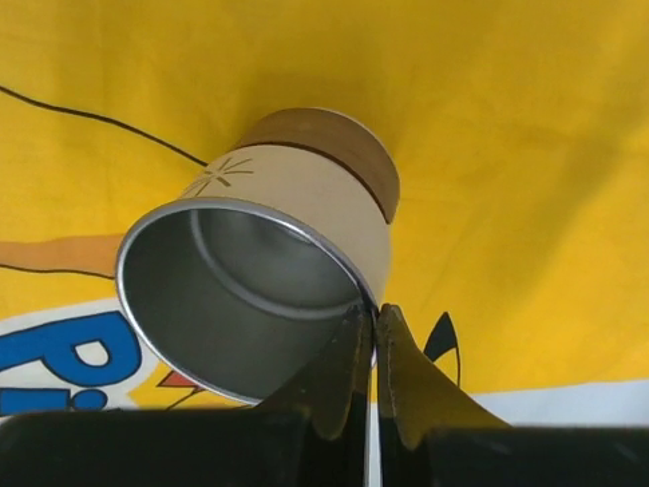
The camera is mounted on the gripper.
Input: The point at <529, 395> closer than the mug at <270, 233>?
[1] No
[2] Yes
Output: 1
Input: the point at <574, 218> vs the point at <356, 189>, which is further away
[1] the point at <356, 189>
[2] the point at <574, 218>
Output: 2
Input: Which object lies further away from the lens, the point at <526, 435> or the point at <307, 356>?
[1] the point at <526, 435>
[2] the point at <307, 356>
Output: 2
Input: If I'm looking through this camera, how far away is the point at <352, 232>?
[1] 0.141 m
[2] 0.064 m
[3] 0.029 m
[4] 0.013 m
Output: 1
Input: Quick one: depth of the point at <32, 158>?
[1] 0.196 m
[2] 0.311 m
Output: 1
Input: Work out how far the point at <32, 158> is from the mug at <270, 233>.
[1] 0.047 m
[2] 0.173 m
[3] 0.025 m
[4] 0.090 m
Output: 4
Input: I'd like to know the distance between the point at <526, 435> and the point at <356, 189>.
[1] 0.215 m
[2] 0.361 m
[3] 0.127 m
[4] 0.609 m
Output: 3
